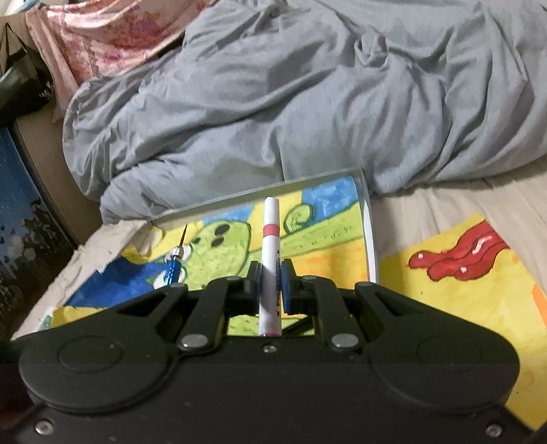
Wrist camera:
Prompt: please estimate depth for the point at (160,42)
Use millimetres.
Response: 803 millimetres

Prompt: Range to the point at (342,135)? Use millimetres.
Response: 212 millimetres

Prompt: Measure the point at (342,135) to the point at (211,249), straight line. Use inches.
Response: 7.3 inches

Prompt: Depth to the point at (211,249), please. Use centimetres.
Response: 28.4 centimetres

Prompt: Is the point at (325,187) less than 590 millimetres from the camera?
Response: Yep

